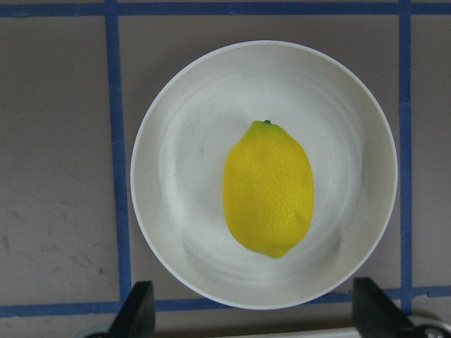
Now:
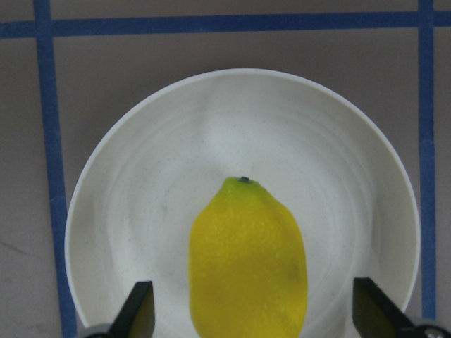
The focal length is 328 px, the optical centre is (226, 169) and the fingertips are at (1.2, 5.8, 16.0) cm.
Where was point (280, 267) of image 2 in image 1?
[295, 176]
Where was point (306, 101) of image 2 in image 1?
[312, 67]
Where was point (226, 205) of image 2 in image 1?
[255, 136]
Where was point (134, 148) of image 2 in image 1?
[180, 102]
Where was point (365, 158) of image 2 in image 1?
[357, 113]
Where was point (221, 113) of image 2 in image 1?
[247, 76]
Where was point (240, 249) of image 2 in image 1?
[266, 164]
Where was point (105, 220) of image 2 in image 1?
[157, 157]
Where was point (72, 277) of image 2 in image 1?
[135, 195]
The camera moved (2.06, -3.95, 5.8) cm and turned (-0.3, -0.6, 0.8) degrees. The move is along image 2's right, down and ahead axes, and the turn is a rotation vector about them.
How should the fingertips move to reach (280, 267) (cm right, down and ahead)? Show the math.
Match in image 1: (295, 176)
Lens distortion: small
With the camera's turn undone = (295, 176) rotated by (0.3, 0.6, -0.8) degrees = (299, 173)
Disparity in y = 173 - 267 = -94 px
Pixels from centre = 173 - 169 = 4 px
Depth = (focal length * move down - pixels from centre * move ahead) / disparity = (328 * (-3.95) - 4 * 5.8) / (-94) = (-1295.6 - 23.2) / (-94) = -1318.8 / (-94) = 14.0 cm
Right of the camera = (x - centre x) * depth / focal length = (280 - 226) * 14.0 / 328 = 2.3 cm
Down from the camera = (y - centre y) * depth / focal length = (267 - 169) * 14.0 / 328 = 4.2 cm
From the fingertips = (right, down, depth) - fingertips = (2.3, 4.2, 14.0) - (1.2, 5.8, 16.0) = (1.1, -1.6, -2.0) cm
Is that point where the fingertips would close? maybe
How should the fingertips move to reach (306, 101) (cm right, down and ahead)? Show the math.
Match in image 1: (312, 67)
Lens distortion: small
With the camera's turn undone = (312, 67) rotated by (0.3, 0.6, -0.8) degrees = (314, 64)
Disparity in y = 64 - 101 = -37 px
Pixels from centre = 64 - 169 = -105 px
Depth = (focal length * move down - pixels from centre * move ahead) / disparity = (328 * (-3.95) - (-105) * 5.8) / (-37) = (-1295.6 - (-609)) / (-37) = -686.6 / (-37) = 18.6 cm
Right of the camera = (x - centre x) * depth / focal length = (306 - 226) * 18.6 / 328 = 4.5 cm
Down from the camera = (y - centre y) * depth / focal length = (101 - 169) * 18.6 / 328 = -3.9 cm
From the fingertips = (right, down, depth) - fingertips = (4.5, -3.9, 18.6) - (1.2, 5.8, 16.0) = (3.3, -9.7, 2.6) cm
Is that point where the fingertips would close? no
